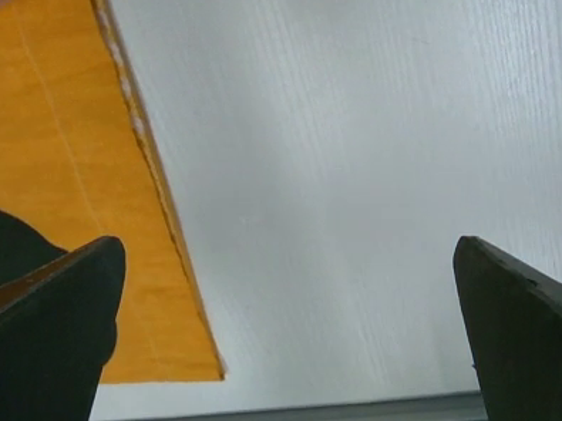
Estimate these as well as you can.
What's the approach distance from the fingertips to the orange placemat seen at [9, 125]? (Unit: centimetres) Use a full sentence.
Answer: The fingertips would come level with the orange placemat after a forward move of 14.8 centimeters.
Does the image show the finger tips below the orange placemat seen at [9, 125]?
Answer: Yes.
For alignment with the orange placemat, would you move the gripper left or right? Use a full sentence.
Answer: To grasp the orange placemat, the jaws have to slide left.
